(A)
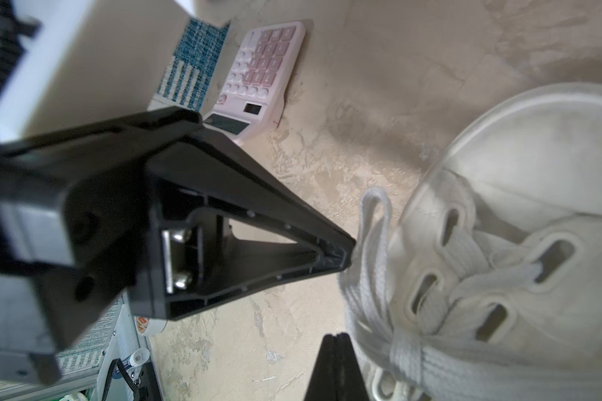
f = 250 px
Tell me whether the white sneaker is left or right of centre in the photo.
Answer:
right
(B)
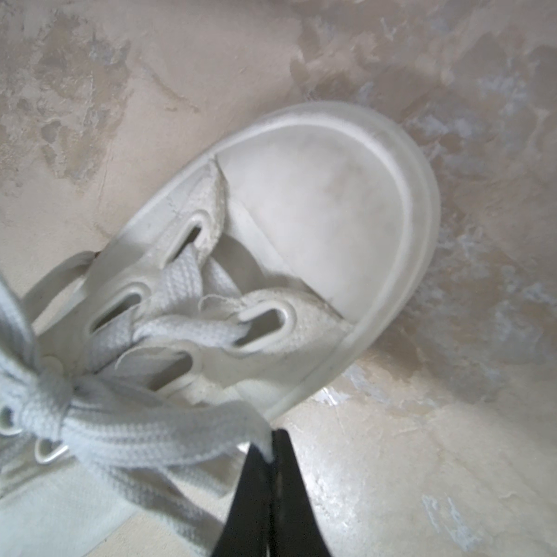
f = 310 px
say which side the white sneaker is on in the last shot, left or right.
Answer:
left
